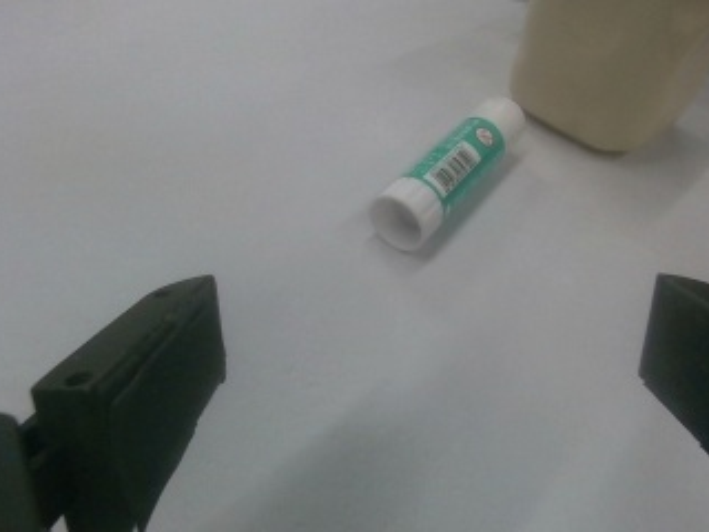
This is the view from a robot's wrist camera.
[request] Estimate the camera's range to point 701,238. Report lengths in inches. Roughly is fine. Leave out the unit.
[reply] 8
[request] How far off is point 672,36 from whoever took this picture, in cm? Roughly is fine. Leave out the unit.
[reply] 19
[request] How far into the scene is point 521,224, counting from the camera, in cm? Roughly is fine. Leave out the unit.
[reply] 20
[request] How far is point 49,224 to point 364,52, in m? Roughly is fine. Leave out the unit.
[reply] 0.21
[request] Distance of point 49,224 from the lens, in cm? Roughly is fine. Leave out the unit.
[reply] 19
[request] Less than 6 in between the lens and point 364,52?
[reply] no
